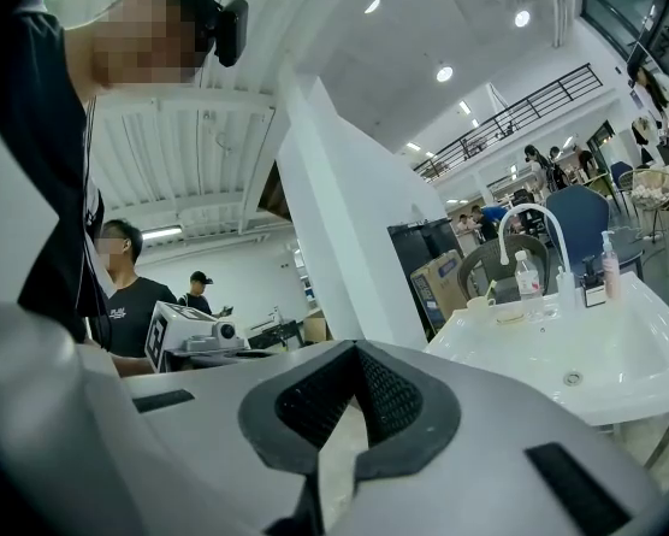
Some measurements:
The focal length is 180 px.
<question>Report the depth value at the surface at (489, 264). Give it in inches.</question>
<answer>It's about 37.2 in away.</answer>
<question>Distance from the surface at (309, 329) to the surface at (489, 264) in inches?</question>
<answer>About 75.1 in.</answer>
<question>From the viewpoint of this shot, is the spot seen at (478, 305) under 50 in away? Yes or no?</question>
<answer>Yes</answer>
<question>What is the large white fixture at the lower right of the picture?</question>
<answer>A sink</answer>
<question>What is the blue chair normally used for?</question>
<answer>Sitting on</answer>
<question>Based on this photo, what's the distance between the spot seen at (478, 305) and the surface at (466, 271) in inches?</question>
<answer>I get 21.4 in.</answer>
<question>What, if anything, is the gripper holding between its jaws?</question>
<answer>The gripper is not holding anything.</answer>
